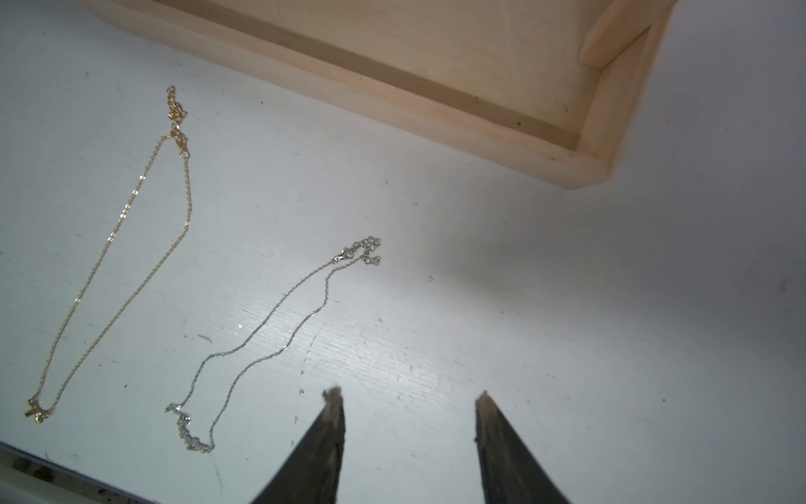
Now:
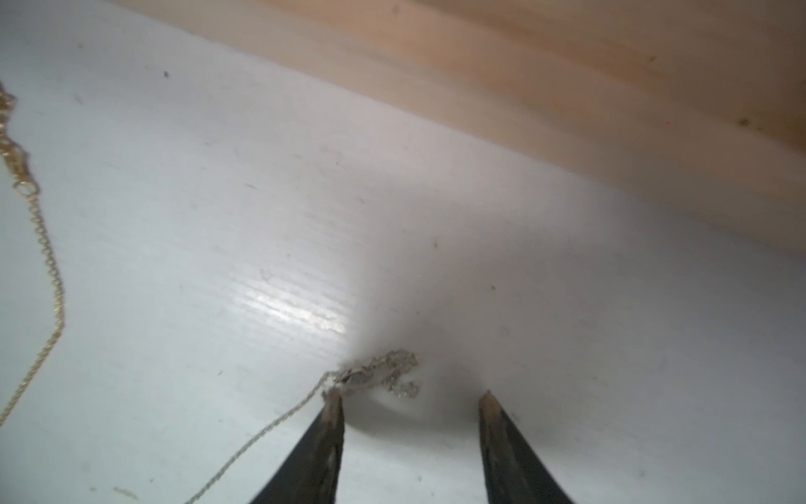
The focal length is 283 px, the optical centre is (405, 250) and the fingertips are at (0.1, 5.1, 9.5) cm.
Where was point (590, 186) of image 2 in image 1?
[459, 153]
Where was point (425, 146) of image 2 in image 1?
[381, 136]
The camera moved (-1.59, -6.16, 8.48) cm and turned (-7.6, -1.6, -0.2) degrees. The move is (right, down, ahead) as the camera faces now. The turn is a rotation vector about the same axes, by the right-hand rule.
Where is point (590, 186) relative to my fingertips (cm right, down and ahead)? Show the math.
In image 1: (459, 153)
Lens distortion: small
Without the rotation = (459, 153) rotated by (7.6, 1.6, 0.2) degrees = (471, 108)
Shift in x = 471 − 590 = -119 px
Pixels from centre = 471 − 405 = 66 px
Depth = (focal length × move right − pixels from centre × move ahead) ÷ shift = (283 × (-1.59) − 66 × 8.48) ÷ (-119) = (-449.97 − 559.68) ÷ (-119) = -1009.65 ÷ (-119) = 8.5 cm
Right of the camera = (x − centre x) × depth ÷ focal length = (590 − 405) × 8.5 ÷ 283 = 5.6 cm
Down from the camera = (y − centre y) × depth ÷ focal length = (186 − 250) × 8.5 ÷ 283 = -1.9 cm
Offset = (right, down, depth) − fingertips = (5.6, -1.9, 8.5) − (0.1, 5.1, 9.5) = (5.5, -7.0, -1.0) cm
Would the fingertips close on that exact spot? no
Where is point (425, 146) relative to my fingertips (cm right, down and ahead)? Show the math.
In image 1: (381, 136)
Lens distortion: small, but non-square pixels can throw off triangulation
Estimated depth ≈ 8.0 cm
Right of the camera ≈ 0.6 cm
Down from the camera ≈ -2.7 cm
Offset = (right, down, depth) − fingertips = (0.6, -2.7, 8.0) − (0.1, 5.1, 9.5) = (0.5, -7.8, -1.5) cm
Would the fingertips close on that exact spot? no
